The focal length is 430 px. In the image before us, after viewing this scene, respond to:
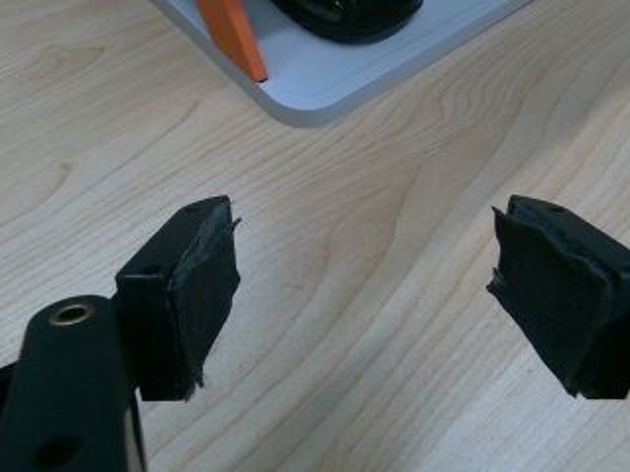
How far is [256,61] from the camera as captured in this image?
20.0 cm

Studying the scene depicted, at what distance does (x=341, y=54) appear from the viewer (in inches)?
8.74

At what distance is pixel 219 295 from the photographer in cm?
9.5

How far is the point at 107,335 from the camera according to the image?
0.221ft

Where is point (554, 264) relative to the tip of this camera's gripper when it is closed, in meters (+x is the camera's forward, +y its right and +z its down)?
(-0.025, 0.037, 0.010)

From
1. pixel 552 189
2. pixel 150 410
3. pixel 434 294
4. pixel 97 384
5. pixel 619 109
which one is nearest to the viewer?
pixel 97 384

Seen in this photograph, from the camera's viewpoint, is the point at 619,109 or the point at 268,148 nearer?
the point at 268,148

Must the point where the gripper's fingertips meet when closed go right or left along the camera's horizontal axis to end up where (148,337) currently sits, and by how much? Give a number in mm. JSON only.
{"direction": "left", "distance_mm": 40}

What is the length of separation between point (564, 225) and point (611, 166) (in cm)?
15.7

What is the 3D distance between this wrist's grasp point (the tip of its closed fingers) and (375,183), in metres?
0.090

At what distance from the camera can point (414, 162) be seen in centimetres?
20.0

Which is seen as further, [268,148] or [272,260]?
[268,148]

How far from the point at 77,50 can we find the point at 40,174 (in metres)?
0.080

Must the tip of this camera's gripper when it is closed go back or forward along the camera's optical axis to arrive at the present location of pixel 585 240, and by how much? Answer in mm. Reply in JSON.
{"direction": "back", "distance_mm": 29}

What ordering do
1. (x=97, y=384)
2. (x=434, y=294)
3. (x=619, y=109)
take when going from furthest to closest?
(x=619, y=109) → (x=434, y=294) → (x=97, y=384)

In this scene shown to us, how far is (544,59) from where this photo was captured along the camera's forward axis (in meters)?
0.242

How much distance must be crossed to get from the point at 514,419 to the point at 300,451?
0.247 ft

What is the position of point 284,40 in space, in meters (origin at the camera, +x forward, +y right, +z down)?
(0.224, -0.016, -0.103)

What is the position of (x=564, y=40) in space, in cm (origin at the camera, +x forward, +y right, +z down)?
(25.2, 15.3, -12.0)

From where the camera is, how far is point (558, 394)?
0.150 metres

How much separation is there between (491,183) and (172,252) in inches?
6.34

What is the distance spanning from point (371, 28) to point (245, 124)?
0.083 meters

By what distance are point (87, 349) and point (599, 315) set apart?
0.272 ft

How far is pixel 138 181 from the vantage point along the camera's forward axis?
0.189m

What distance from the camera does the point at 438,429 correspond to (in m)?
0.144

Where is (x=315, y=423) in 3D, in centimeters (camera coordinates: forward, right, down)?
(14.4, 0.0, 6.3)
